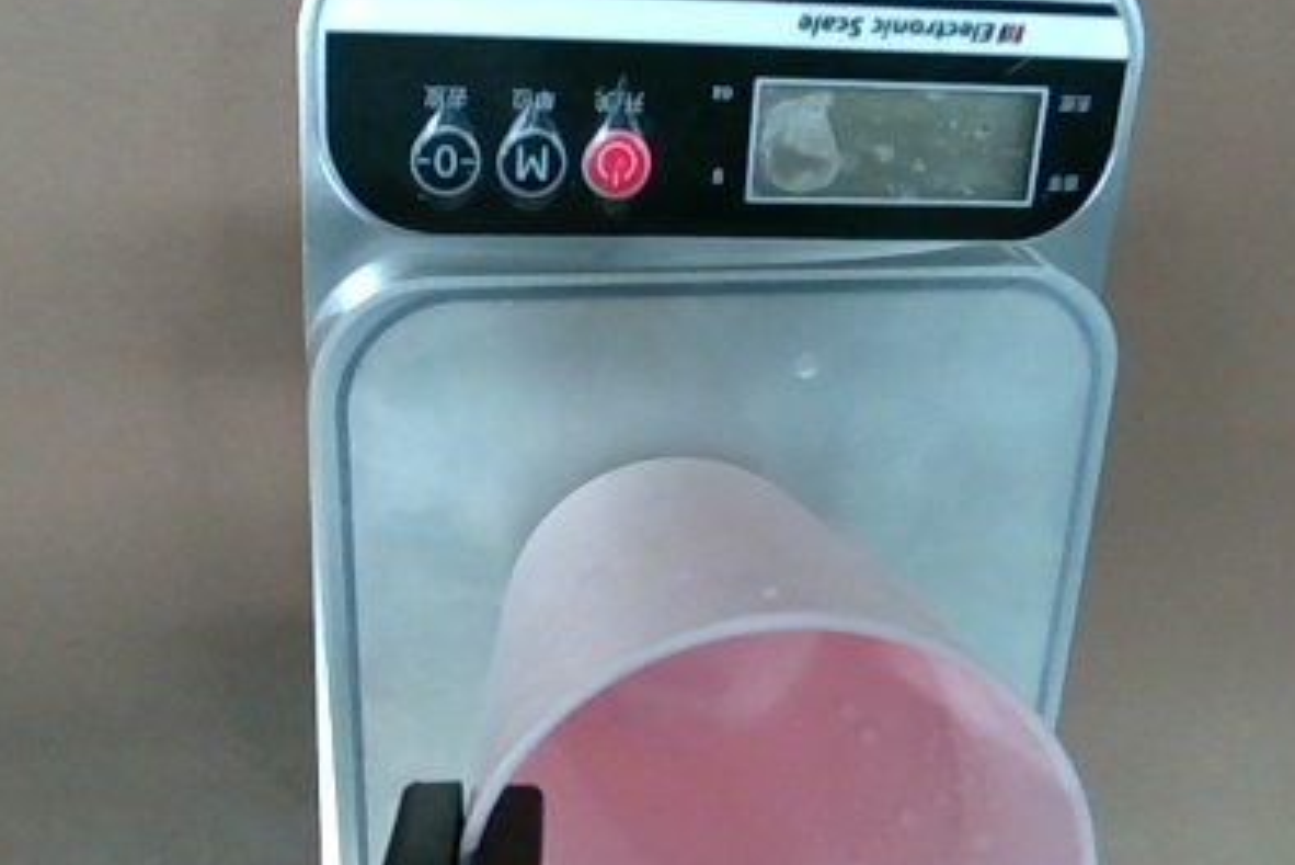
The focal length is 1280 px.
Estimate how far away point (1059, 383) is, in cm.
22.6
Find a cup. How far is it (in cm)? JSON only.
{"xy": [783, 777], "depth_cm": 21.0}
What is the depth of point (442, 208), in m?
0.212
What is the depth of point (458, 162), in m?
0.210
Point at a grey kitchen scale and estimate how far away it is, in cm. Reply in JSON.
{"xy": [754, 202], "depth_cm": 21.7}
